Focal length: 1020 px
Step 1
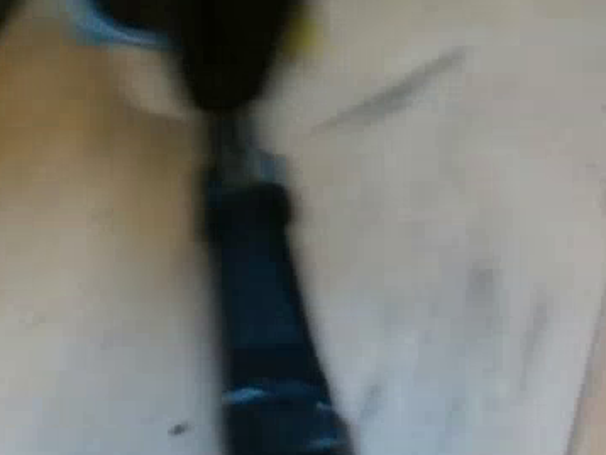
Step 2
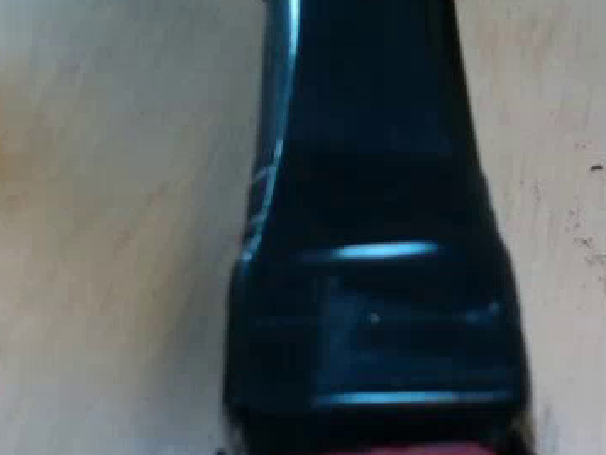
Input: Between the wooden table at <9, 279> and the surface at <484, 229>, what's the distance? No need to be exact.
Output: The distance separating the wooden table at <9, 279> and the surface at <484, 229> is roughly 0.23 metres.
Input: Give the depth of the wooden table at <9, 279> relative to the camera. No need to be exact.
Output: The distance between the lens and the wooden table at <9, 279> is 0.29 metres.
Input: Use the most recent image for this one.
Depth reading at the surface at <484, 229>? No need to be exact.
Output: The depth of the surface at <484, 229> is 0.09 metres.
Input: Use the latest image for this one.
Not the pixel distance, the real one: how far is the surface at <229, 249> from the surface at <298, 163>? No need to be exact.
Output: The direct distance between the surface at <229, 249> and the surface at <298, 163> works out to 0.20 metres.
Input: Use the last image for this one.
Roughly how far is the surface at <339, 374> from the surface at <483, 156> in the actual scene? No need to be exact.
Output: The direct distance between the surface at <339, 374> and the surface at <483, 156> works out to 0.24 metres.
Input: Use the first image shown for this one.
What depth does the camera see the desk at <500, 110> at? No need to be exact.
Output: The camera is separated from the desk at <500, 110> by 0.38 metres.
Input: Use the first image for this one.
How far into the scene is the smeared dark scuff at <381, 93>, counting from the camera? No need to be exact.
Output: The smeared dark scuff at <381, 93> lies at roughly 0.38 metres from the camera.
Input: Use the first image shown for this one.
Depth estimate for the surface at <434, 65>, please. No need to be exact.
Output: Seen from the camera, the surface at <434, 65> lies at a depth of 0.39 metres.
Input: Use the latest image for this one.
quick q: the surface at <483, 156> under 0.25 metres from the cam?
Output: No
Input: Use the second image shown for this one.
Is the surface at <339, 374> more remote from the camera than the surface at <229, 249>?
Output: No
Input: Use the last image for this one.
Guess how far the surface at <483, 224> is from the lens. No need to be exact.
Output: Along the camera's viewing axis, the surface at <483, 224> is 0.09 metres out.
